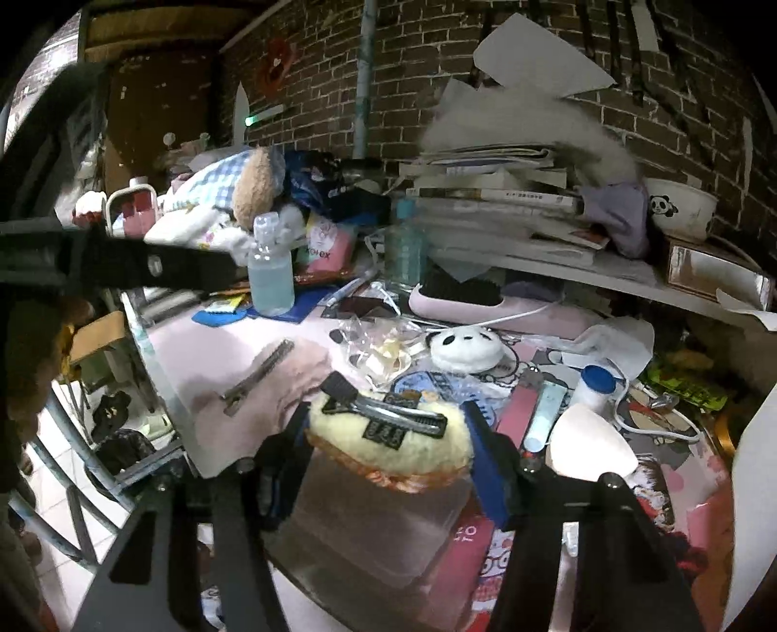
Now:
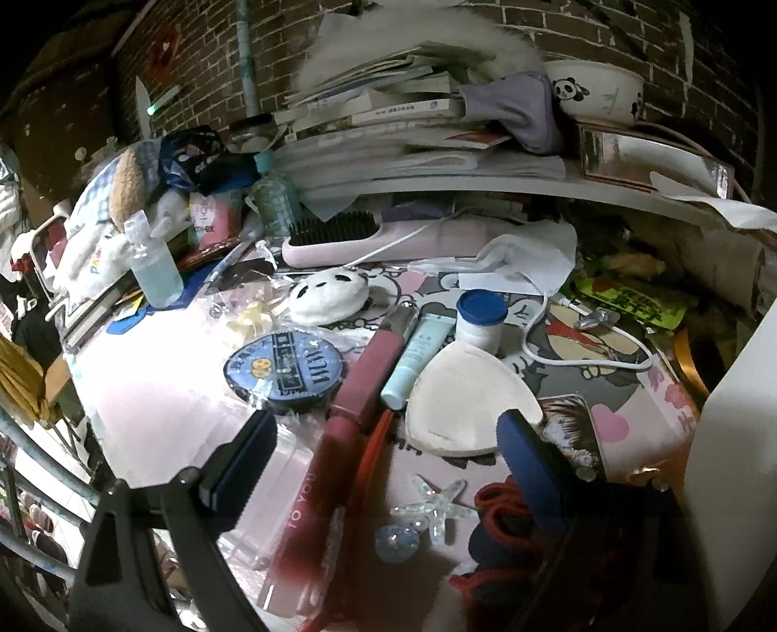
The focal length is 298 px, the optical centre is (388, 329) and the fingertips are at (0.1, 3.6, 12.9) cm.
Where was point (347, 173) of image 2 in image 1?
[477, 242]
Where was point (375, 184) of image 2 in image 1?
[506, 260]
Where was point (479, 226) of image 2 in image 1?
[580, 314]
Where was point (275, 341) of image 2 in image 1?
[432, 378]
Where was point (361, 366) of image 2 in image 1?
[511, 413]
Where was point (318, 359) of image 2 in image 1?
[476, 401]
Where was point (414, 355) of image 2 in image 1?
[547, 410]
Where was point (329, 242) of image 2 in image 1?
[459, 301]
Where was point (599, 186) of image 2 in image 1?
[678, 294]
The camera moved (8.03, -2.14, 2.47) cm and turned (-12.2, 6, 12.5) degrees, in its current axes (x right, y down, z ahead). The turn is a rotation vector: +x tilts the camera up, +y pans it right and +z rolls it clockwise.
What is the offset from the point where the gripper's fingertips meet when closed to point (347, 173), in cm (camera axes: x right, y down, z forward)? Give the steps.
In image 1: (477, 242)
Lens distortion: too large to triangulate
Depth by eye ≈ 26.6 cm
Right of the camera ≈ -4.1 cm
Down from the camera ≈ -15.5 cm
From the fingertips = (right, down, depth) - fingertips = (-4.1, -15.5, 26.6) - (0.1, 3.6, 12.9) = (-4.2, -19.1, 13.7) cm
Would the fingertips close on that exact spot? no
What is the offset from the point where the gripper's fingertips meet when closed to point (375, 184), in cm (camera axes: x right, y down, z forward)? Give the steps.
In image 1: (506, 260)
Lens distortion: too large to triangulate
Depth by eye ≈ 25.5 cm
Right of the camera ≈ -1.2 cm
Down from the camera ≈ -13.5 cm
From the fingertips = (right, down, depth) - fingertips = (-1.2, -13.5, 25.5) - (0.1, 3.6, 12.9) = (-1.3, -17.1, 12.6) cm
Would the fingertips close on that exact spot? no
